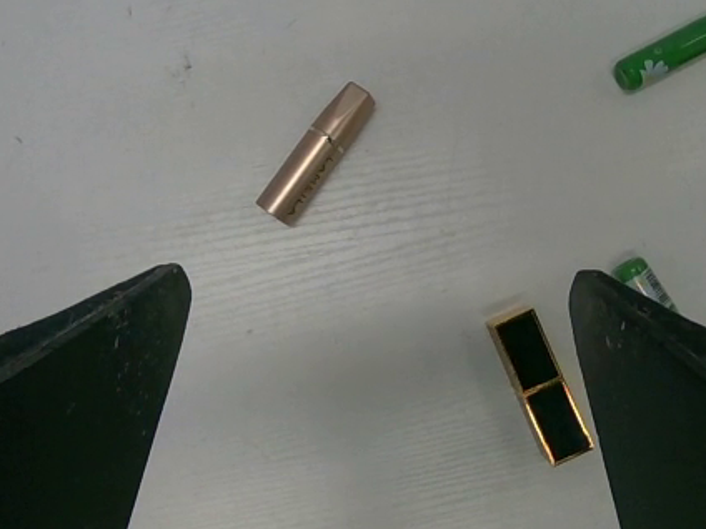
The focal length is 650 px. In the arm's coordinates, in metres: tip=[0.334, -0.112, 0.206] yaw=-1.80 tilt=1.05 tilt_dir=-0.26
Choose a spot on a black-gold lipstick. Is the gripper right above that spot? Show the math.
Black-gold lipstick: at (541, 383)
Going straight down, the gripper lands at: (369, 299)
Error right in the picture ≈ 0.084 m
Error up in the picture ≈ -0.041 m
Picture right, in the arm's axes = (cos(yaw), sin(yaw)) = (cos(-1.80), sin(-1.80)) = (-0.227, -0.974)
Picture up, in the arm's axes = (-sin(yaw), cos(yaw)) = (0.974, -0.227)
Move = error right × picture right + error up × picture up = 0.084 × (-0.227, -0.974) + (-0.041) × (0.974, -0.227) = (-0.059, -0.073) m
Goal = tip + move = (0.334, -0.112) + (-0.059, -0.073) = (0.275, -0.185) m
Distance to move = √((-0.059)² + (-0.073)²) = 0.094 m
Lined up (within 0.02 m)? 0.094 ≥ 0.02, so no
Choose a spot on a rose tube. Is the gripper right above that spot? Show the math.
Rose tube: at (313, 150)
Going straight down, the gripper lands at: (369, 299)
Error right in the picture ≈ -0.029 m
Error up in the picture ≈ 0.072 m
Picture right, in the arm's axes = (cos(yaw), sin(yaw)) = (cos(-1.80), sin(-1.80)) = (-0.227, -0.974)
Picture up, in the arm's axes = (-sin(yaw), cos(yaw)) = (0.974, -0.227)
Move = error right × picture right + error up × picture up = -0.029 × (-0.227, -0.974) + 0.072 × (0.974, -0.227) = (0.077, 0.012) m
Goal = tip + move = (0.334, -0.112) + (0.077, 0.012) = (0.411, -0.100) m
Distance to move = √(0.077² + 0.012²) = 0.078 m
Lined up (within 0.02 m)? 0.078 ≥ 0.02, so no
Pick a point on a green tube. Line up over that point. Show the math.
Green tube: at (676, 47)
Going straight down, the gripper lands at: (369, 299)
Error right in the picture ≈ 0.159 m
Error up in the picture ≈ 0.132 m
Picture right, in the arm's axes = (cos(yaw), sin(yaw)) = (cos(-1.80), sin(-1.80)) = (-0.227, -0.974)
Picture up, in the arm's axes = (-sin(yaw), cos(yaw)) = (0.974, -0.227)
Move = error right × picture right + error up × picture up = 0.159 × (-0.227, -0.974) + 0.132 × (0.974, -0.227) = (0.092, -0.185) m
Goal = tip + move = (0.334, -0.112) + (0.092, -0.185) = (0.426, -0.297) m
Distance to move = √(0.092² + (-0.185)²) = 0.207 m
Lined up before moving (within 0.02 m)? 0.207 ≥ 0.02, so no
